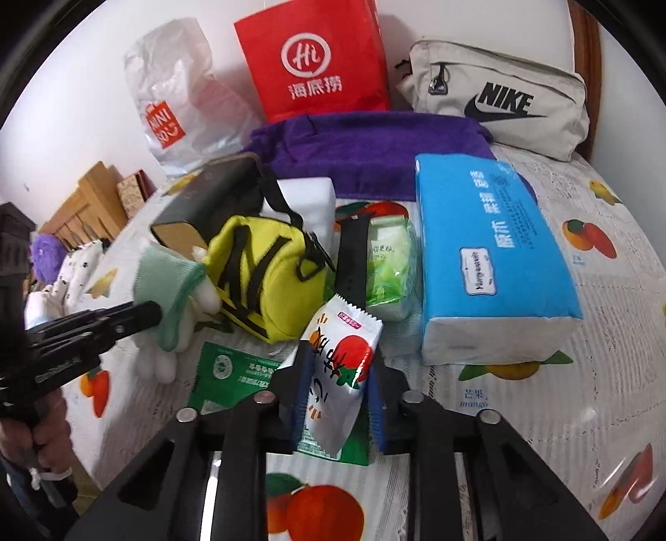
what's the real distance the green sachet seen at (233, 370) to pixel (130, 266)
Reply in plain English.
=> It comes to 10.6 inches.
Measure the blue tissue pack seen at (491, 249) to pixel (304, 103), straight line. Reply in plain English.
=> Looks like 16.6 inches.
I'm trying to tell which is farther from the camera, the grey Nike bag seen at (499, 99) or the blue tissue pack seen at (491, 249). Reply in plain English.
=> It's the grey Nike bag.
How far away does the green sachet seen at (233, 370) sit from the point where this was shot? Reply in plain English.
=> Its depth is about 6.0 inches.
